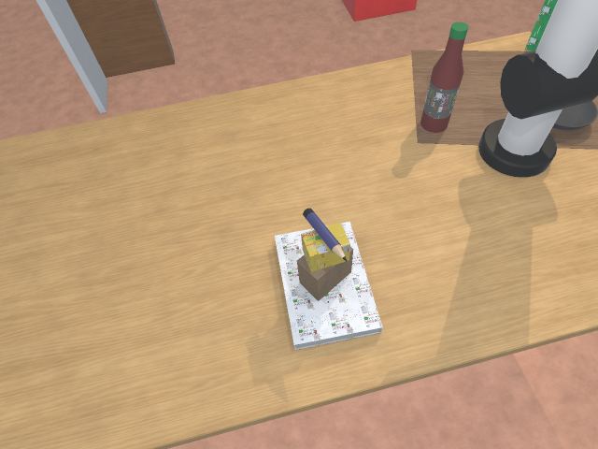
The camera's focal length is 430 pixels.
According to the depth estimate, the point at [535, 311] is 70.0 cm from the camera.
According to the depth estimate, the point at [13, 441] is 63.5 cm from the camera.
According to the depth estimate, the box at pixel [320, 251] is 61.4 cm from the camera.
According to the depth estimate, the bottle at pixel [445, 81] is 83.6 cm from the camera.
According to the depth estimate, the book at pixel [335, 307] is 70.0 cm from the camera.
